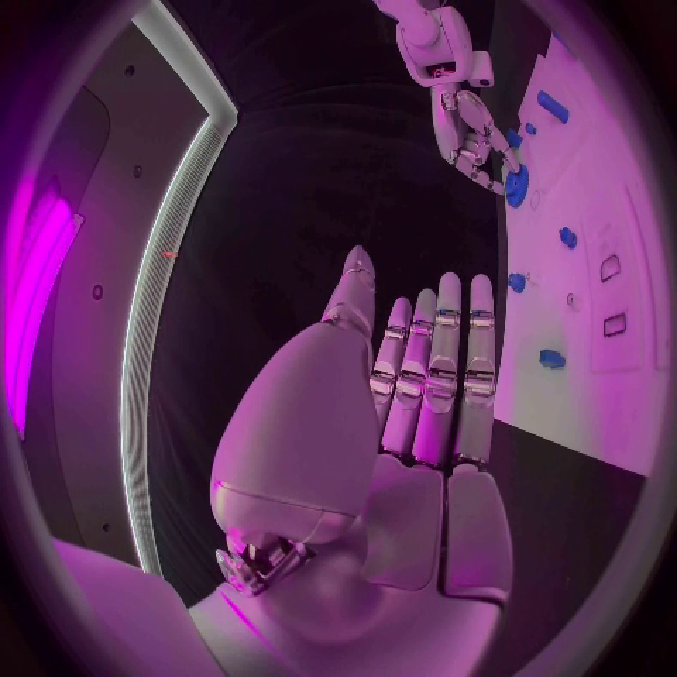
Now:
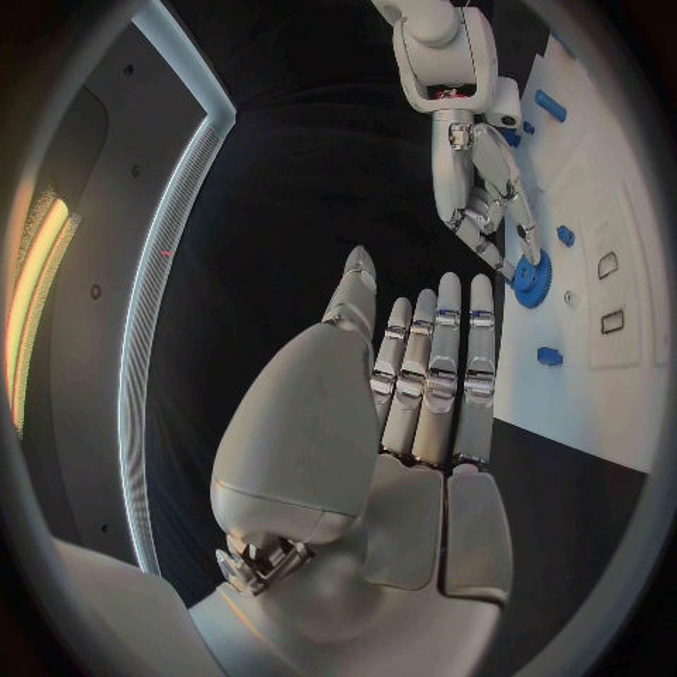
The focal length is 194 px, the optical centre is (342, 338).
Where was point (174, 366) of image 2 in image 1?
[175, 365]
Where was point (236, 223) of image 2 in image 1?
[237, 224]
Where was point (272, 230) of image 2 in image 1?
[274, 231]
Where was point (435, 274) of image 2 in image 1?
[436, 274]
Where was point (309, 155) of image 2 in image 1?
[310, 156]
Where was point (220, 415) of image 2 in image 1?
[221, 415]
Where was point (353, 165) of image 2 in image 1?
[354, 165]
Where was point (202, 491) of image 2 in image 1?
[202, 491]
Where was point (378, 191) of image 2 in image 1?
[379, 191]
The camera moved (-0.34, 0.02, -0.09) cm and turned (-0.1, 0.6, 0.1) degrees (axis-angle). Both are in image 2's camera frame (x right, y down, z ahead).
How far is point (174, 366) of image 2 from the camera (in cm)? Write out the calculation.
Same point in image 1: (175, 365)
Lens distortion: too large to triangulate
Depth by eye ≈ 75.4 cm
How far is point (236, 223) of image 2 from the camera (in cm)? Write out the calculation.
Same point in image 1: (237, 224)
Lens distortion: too large to triangulate
Depth by eye ≈ 79.2 cm
